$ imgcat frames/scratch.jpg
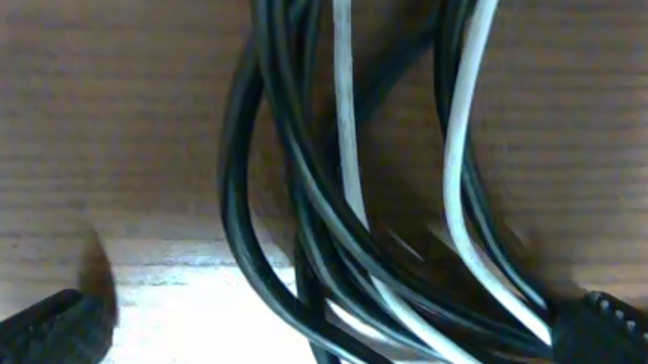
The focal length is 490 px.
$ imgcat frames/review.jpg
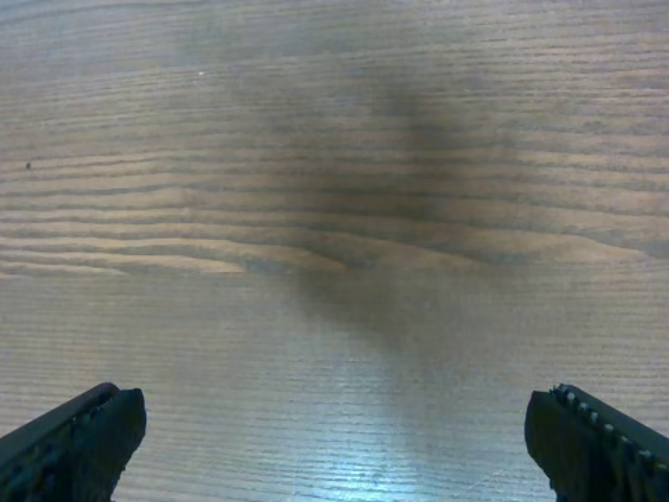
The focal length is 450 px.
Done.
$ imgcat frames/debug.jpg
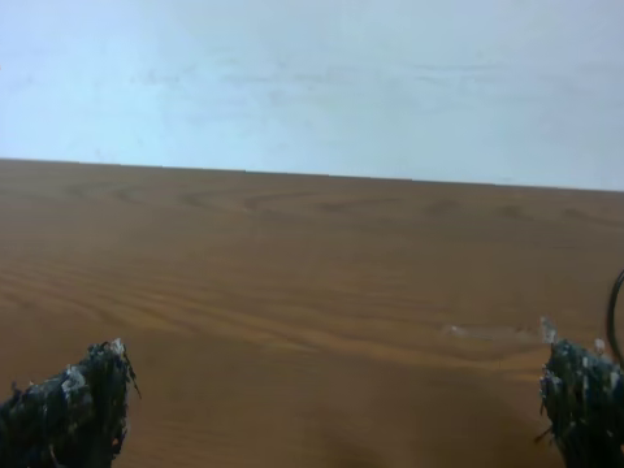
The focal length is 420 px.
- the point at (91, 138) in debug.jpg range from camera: 71.1 cm
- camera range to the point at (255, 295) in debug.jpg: 39.7 cm
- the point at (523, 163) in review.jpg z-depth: 25.5 cm
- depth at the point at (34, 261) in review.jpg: 28.9 cm
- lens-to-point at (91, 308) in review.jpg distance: 27.5 cm
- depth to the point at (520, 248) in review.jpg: 24.5 cm
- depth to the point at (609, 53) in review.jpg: 26.3 cm
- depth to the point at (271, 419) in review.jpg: 24.5 cm
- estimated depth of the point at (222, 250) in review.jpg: 27.1 cm
